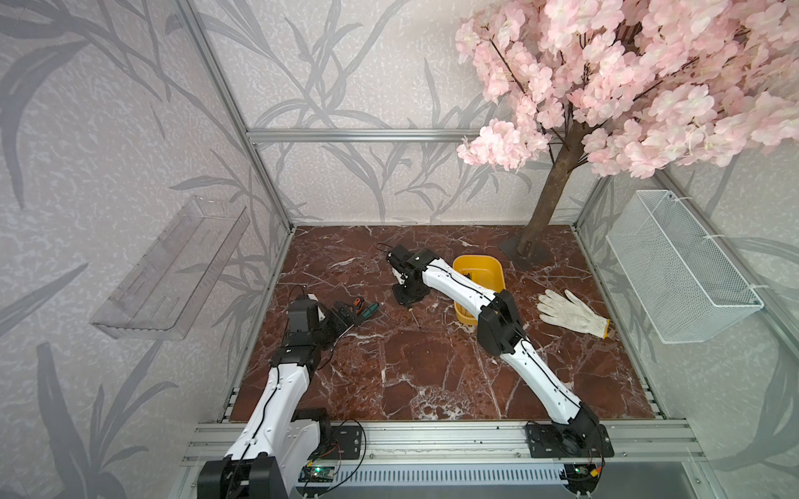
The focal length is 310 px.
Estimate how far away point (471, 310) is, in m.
0.68
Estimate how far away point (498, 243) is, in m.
1.17
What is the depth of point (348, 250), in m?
1.15
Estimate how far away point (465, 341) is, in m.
0.92
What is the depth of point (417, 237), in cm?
119.4
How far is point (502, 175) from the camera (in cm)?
111.3
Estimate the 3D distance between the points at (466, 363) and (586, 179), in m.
0.79
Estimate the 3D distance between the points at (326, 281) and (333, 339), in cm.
34.2
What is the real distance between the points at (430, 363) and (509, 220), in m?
0.69
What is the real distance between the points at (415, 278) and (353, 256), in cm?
42.9
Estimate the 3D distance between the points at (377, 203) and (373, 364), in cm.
60.2
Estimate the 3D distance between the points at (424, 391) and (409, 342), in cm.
14.5
